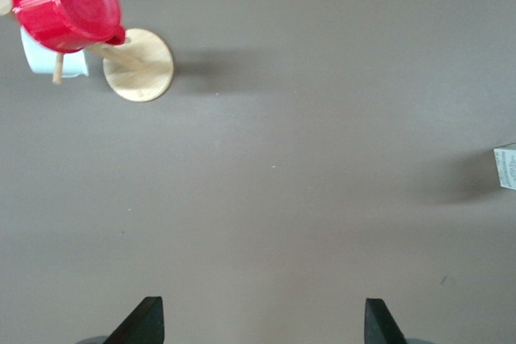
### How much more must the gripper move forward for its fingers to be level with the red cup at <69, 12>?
Still 18.2 cm.

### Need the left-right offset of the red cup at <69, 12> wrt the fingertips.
19.8 cm to the left or so.

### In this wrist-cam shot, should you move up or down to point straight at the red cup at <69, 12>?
Move the hand up.

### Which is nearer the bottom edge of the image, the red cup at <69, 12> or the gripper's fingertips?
The gripper's fingertips are nearer the bottom of the image than the red cup at <69, 12>.

